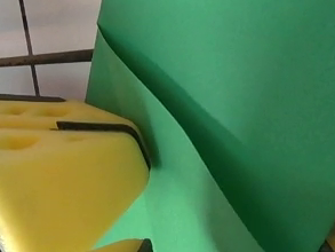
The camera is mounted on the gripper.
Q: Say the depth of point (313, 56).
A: 8.0 centimeters.
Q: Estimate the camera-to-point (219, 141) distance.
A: 10.7 centimeters.
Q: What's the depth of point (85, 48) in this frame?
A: 15.1 centimeters.
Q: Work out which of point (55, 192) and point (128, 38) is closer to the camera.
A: Point (55, 192).
